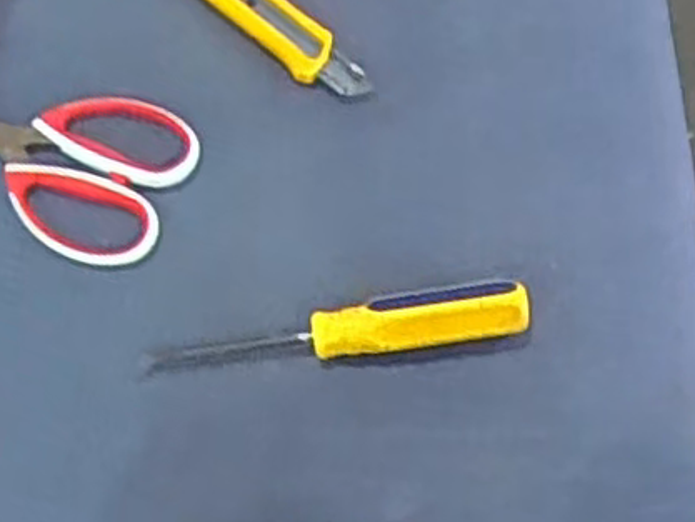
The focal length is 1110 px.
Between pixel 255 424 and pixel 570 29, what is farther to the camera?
pixel 570 29

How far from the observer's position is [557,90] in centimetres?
68.3

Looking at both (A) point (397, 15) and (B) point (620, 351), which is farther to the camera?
(A) point (397, 15)

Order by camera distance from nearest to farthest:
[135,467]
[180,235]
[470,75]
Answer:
1. [135,467]
2. [180,235]
3. [470,75]

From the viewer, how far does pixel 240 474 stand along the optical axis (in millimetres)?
552

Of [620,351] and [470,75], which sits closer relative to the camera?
[620,351]

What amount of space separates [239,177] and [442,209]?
11.5cm

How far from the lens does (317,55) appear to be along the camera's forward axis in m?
0.655

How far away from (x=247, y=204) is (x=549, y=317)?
6.93 inches

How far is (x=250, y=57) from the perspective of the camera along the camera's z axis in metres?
0.666

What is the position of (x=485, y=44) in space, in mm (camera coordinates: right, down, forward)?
(84, -131, 682)

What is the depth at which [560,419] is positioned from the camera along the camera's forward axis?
57.5cm

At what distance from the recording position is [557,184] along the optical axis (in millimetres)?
643

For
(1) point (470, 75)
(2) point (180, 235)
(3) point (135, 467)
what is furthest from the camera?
(1) point (470, 75)

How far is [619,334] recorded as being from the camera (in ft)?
1.948

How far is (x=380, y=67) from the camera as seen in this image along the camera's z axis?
25.94 inches

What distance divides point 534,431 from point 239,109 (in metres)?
0.247

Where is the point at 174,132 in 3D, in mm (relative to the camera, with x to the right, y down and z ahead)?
(-97, -72, 638)

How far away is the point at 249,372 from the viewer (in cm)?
57.6

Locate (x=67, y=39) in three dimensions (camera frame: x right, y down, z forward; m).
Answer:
(-0.162, -0.128, 0.664)

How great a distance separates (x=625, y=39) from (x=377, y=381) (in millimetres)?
294

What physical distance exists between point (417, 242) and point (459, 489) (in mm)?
138

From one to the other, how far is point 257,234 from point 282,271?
0.085ft
